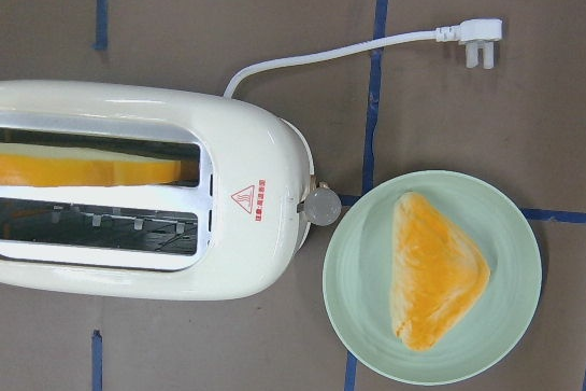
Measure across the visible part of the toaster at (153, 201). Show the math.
True span ≈ 13.0 cm
Edge pixels: (149, 298), (159, 88)
Span in the image = sqrt((159 - 149)^2 + (298 - 88)^2) = 210 px
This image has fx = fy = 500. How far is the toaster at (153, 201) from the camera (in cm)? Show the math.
Depth = focal length * true span / span in the image = 500 * 13.0 / 210 = 31.0 cm
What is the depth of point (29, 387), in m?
0.486
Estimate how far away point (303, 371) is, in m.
0.490
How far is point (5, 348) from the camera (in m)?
0.479
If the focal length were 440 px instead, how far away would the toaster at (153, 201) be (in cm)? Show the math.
Depth = focal length * true span / span in the image = 440 * 13.0 / 210 = 27.2 cm
